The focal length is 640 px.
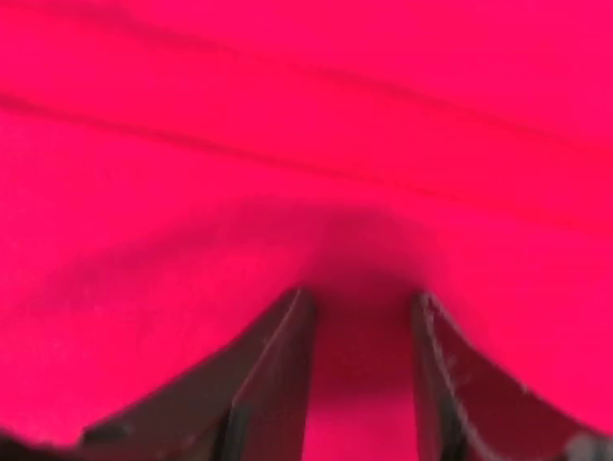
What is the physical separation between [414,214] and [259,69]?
0.046 metres

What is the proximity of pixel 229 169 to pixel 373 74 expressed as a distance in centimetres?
3.7

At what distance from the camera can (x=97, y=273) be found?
0.500 ft

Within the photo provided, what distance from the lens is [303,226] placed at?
0.145 metres

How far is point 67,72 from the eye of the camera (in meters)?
0.138

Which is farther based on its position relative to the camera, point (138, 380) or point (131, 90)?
point (138, 380)

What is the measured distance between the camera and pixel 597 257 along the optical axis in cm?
14.0

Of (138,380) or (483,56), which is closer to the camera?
(483,56)

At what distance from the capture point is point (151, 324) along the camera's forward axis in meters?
0.155

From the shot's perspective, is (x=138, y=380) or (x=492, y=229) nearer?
(x=492, y=229)

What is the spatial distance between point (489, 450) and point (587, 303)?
3.71 inches

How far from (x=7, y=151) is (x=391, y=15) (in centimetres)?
8.7

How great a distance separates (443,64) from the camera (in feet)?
0.423

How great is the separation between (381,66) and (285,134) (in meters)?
0.025

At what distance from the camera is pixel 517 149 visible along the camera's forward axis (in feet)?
0.438

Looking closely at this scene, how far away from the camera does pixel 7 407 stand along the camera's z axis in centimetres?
16.7

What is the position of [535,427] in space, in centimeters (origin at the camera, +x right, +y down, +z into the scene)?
(2.7, 2.3, 7.2)

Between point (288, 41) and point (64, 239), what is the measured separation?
67 mm

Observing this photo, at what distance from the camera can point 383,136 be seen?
136 millimetres

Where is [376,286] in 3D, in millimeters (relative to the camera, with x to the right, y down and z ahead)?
(17, 13, 148)

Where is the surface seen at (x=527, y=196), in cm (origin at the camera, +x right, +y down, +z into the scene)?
(4.9, -0.7, 13.7)
